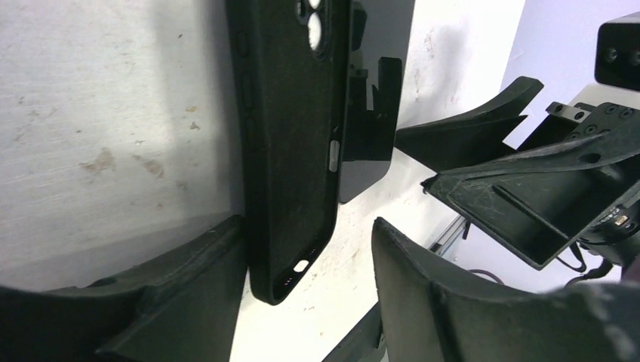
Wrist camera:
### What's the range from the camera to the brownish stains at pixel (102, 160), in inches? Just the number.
3.9

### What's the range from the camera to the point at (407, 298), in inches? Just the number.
3.5

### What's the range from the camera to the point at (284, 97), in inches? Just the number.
5.1

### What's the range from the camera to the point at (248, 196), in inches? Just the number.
5.4

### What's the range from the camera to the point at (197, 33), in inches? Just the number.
4.3

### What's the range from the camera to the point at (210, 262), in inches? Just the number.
4.1

